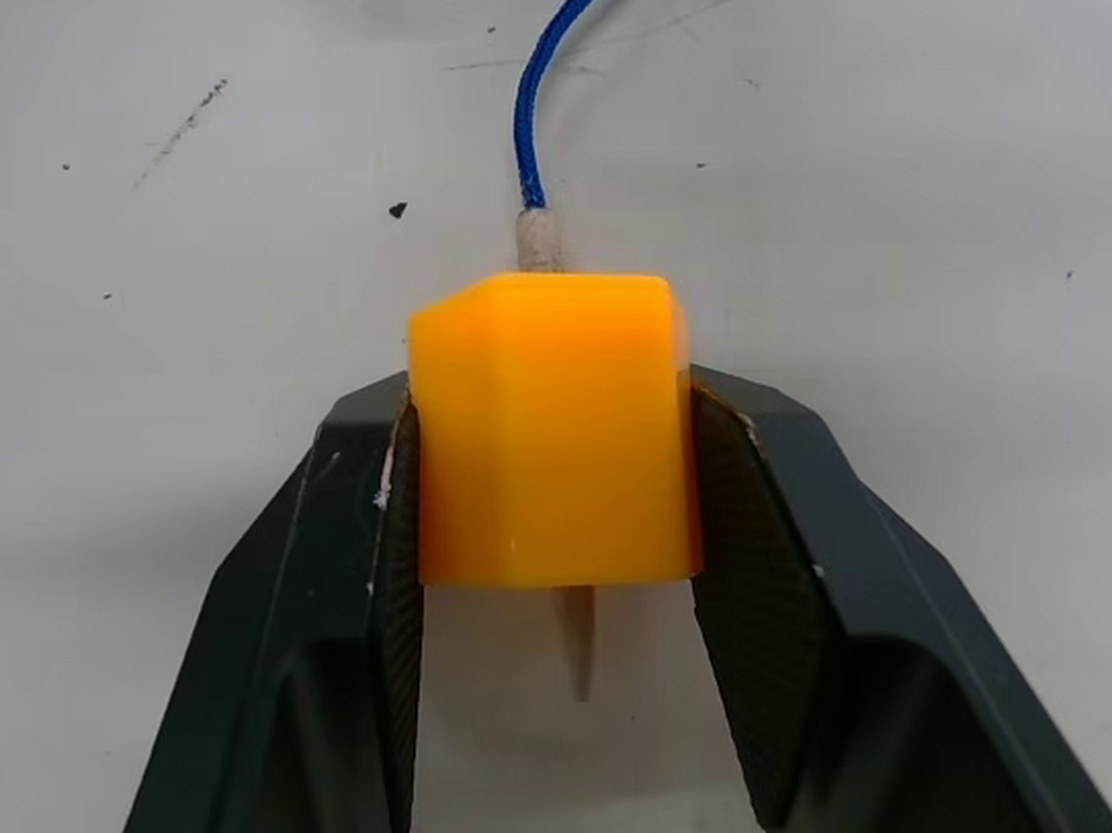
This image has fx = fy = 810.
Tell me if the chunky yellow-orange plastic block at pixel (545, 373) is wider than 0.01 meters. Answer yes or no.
yes

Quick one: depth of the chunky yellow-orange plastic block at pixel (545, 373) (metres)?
0.077

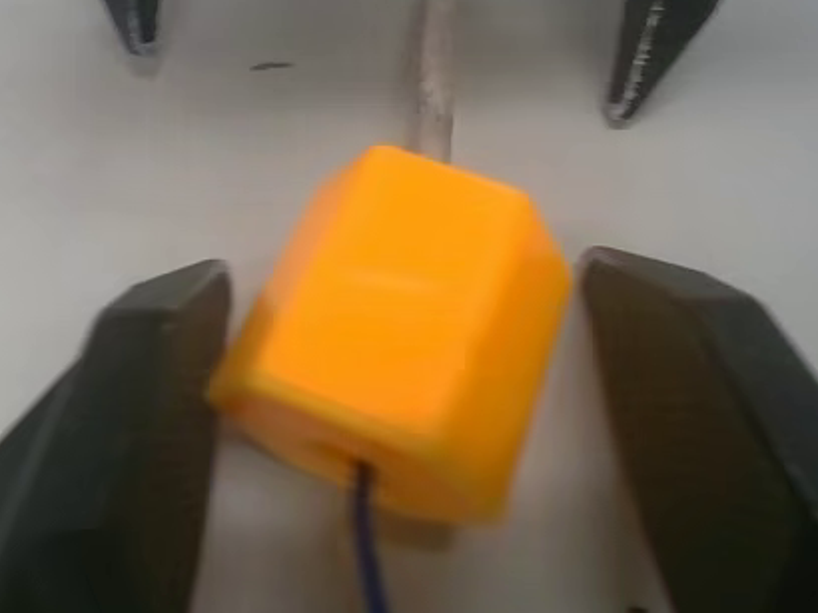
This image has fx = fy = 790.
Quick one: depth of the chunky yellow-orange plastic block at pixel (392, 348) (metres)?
0.071

